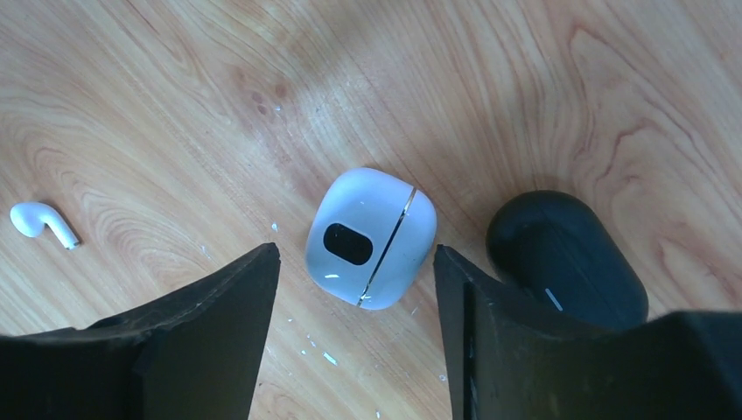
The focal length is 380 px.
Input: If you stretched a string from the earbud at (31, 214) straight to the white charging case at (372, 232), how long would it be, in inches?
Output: Roughly 6.8 in
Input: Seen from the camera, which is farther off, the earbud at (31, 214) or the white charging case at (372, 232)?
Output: The earbud
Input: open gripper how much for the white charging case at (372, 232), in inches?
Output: Roughly 1.7 in
